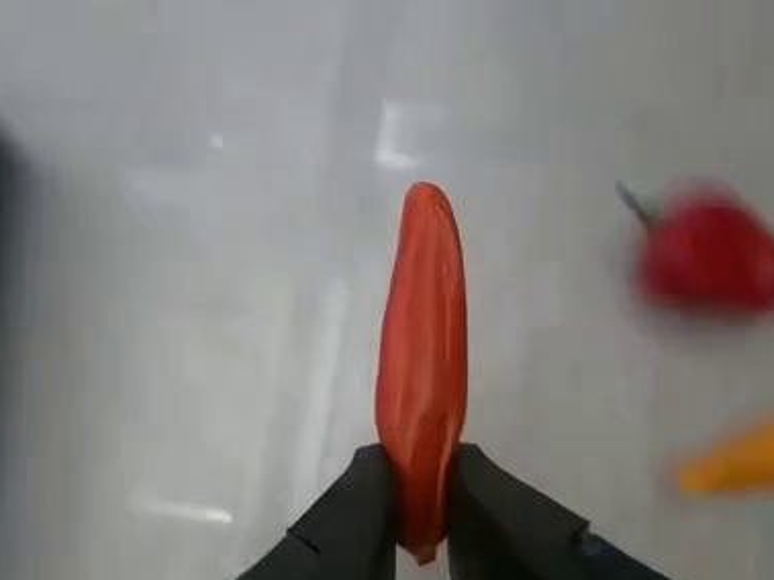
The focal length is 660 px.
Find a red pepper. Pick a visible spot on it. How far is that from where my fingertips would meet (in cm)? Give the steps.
Where the fingertips would meet: at (420, 490), depth ≈ 11.0 cm
Red pepper: at (423, 333), depth ≈ 9.9 cm
Forward = object depth - fingertip depth = 9.9 - 11.0 = -1.1 cm
Right of the fingertips ≈ 0.0 cm
Down from the fingertips ≈ -2.5 cm
Distance = √(forward² + right² + down²) = √((-1.1)² + 0.0² + (-2.5)²) = 2.7 cm
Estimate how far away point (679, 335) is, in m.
0.174
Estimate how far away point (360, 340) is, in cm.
18.2
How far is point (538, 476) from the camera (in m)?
0.170
